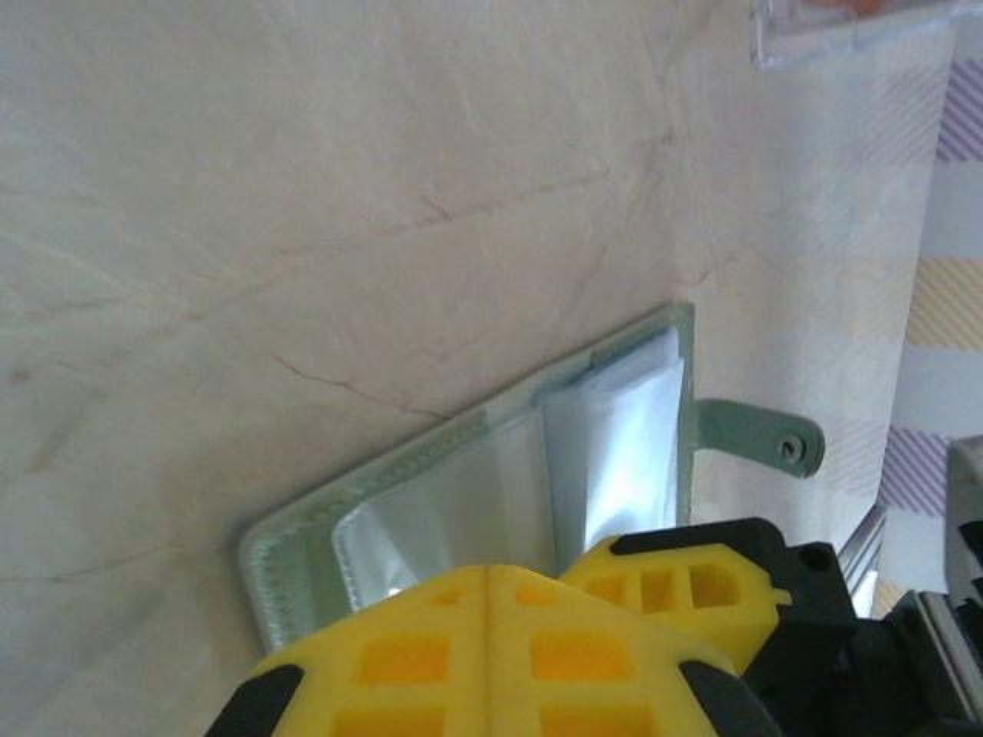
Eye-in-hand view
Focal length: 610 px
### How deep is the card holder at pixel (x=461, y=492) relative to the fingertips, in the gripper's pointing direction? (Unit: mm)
About 43 mm

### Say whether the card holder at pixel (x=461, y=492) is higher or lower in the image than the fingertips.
Higher

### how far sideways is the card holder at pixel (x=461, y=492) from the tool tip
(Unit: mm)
Left 5 mm

